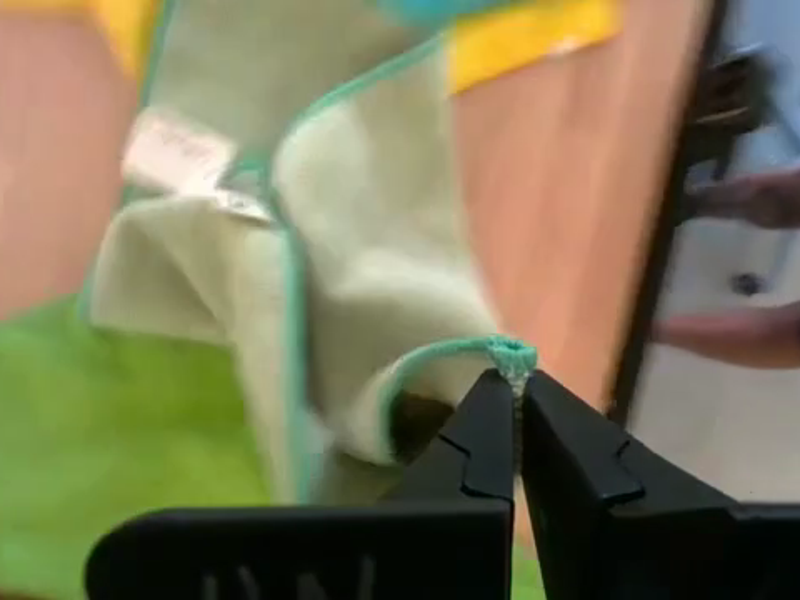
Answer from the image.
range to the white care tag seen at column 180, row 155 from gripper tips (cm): 25.3
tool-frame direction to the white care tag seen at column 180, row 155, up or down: up
